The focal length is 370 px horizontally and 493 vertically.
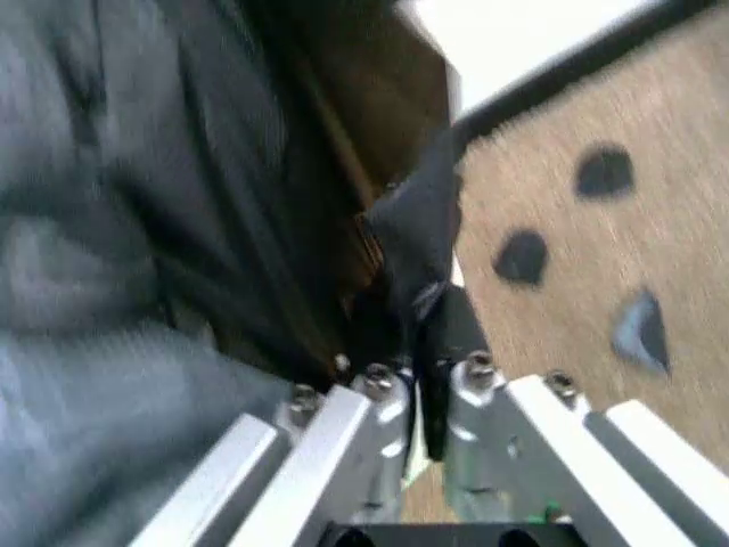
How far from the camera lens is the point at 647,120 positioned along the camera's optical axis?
0.44 m

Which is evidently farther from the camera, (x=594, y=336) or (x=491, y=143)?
(x=491, y=143)

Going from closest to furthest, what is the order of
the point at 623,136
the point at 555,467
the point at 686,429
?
the point at 555,467, the point at 686,429, the point at 623,136

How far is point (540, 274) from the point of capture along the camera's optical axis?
458 mm

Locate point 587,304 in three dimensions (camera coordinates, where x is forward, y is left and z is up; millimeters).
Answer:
(417, -256, -24)

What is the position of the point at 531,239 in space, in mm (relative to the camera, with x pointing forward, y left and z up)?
(478, -220, 36)

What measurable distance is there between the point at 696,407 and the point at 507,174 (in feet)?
0.96

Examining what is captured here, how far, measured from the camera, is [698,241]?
14.86 inches

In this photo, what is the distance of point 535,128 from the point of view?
1.719 feet

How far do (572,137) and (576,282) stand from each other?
159 millimetres

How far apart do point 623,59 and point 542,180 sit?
15.4cm

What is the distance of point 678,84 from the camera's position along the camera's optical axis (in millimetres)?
438

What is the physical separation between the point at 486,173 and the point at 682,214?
0.751 ft

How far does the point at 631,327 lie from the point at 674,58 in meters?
0.27

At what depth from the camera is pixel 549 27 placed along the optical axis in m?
0.46

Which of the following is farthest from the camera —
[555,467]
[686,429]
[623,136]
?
[623,136]

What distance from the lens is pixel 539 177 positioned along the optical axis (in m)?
0.50

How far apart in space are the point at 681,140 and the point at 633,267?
0.419 feet

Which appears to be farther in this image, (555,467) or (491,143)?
(491,143)

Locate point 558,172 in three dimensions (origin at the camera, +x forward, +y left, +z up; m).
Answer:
(0.487, -0.261, 0.103)

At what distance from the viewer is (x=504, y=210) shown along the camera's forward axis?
0.51 meters

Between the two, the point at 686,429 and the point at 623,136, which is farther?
the point at 623,136

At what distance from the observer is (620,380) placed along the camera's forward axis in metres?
0.38
